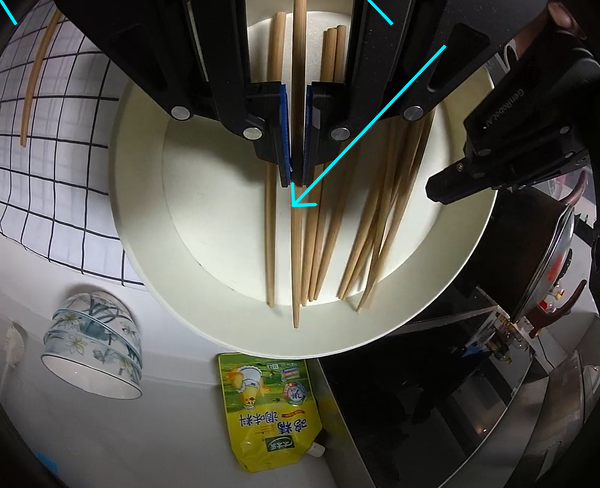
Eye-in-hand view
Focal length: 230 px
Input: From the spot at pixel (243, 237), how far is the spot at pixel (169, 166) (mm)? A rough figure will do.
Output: 78
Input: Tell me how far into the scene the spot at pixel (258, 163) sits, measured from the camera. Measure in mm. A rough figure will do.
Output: 153
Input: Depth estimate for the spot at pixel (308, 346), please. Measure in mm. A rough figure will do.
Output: 190
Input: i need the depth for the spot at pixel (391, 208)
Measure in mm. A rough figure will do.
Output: 198
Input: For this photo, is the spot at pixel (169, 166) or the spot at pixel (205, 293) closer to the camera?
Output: spot at pixel (169, 166)
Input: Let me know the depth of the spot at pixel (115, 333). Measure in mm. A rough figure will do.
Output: 147
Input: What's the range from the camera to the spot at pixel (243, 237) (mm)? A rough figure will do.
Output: 176
